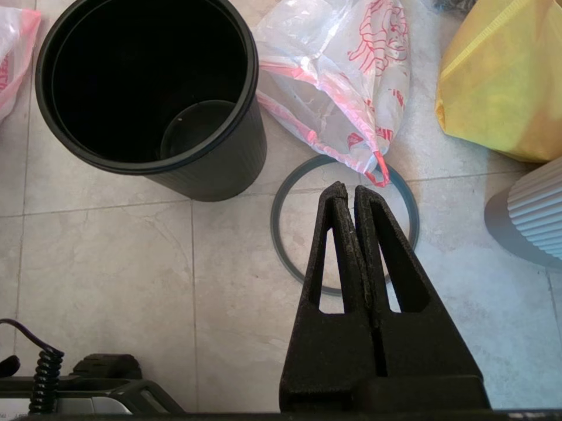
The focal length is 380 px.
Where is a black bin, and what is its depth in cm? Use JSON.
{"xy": [148, 66], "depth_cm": 57.1}
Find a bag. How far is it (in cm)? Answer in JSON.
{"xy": [534, 95], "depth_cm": 50.8}
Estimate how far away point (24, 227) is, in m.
0.67
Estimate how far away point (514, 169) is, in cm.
67.7
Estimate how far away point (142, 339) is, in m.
0.64
